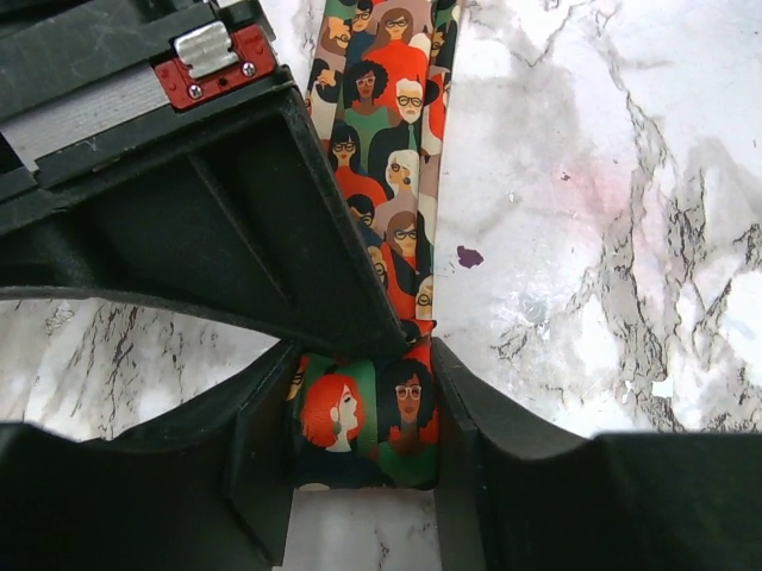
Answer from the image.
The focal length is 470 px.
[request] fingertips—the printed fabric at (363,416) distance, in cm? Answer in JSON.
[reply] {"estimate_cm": 3.2}
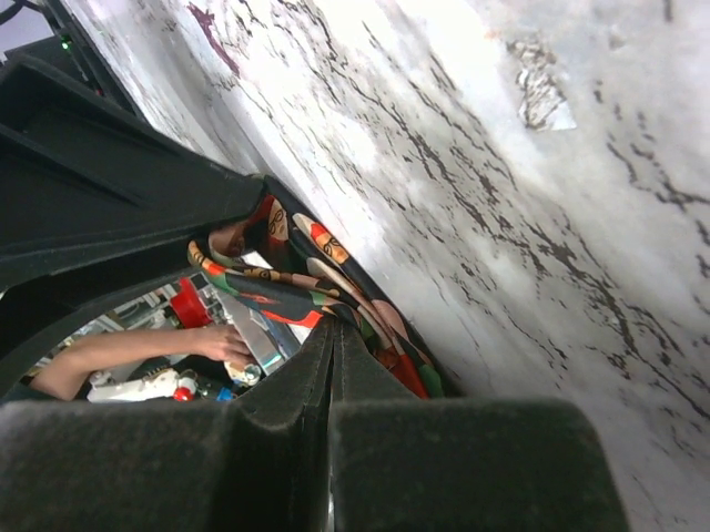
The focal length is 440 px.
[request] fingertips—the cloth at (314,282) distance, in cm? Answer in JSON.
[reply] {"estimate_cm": 2.0}
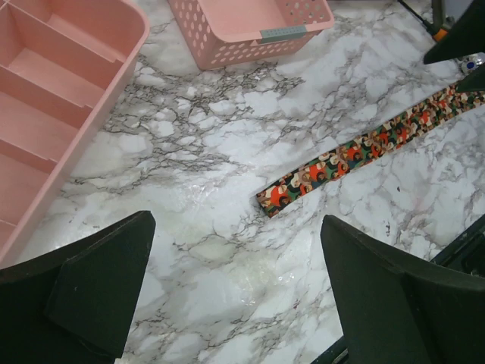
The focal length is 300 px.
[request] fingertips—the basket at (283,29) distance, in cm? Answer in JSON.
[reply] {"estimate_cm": 33.1}
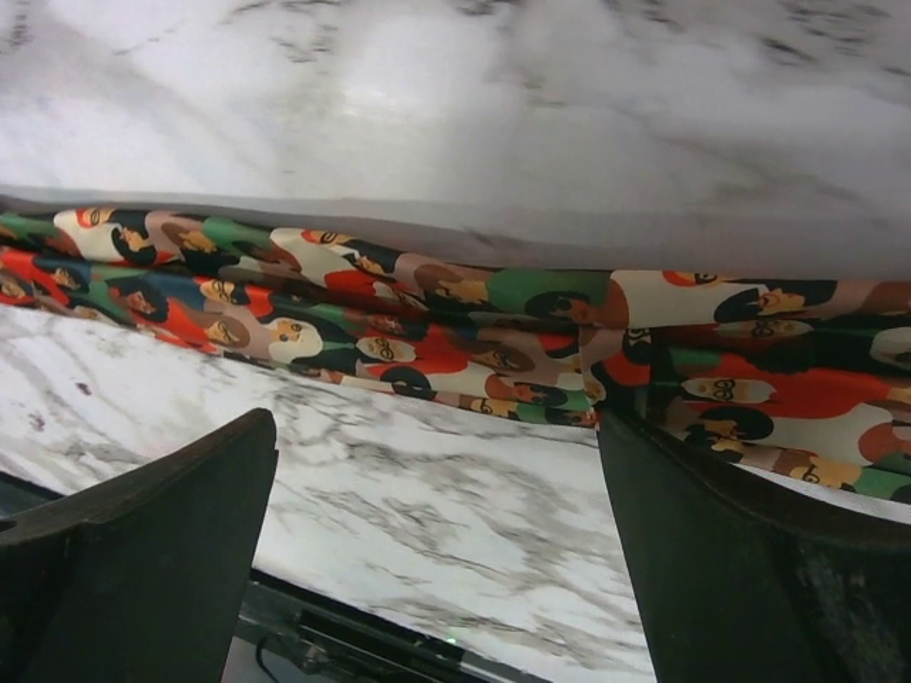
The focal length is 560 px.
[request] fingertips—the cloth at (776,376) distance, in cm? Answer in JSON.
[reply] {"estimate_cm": 8.1}
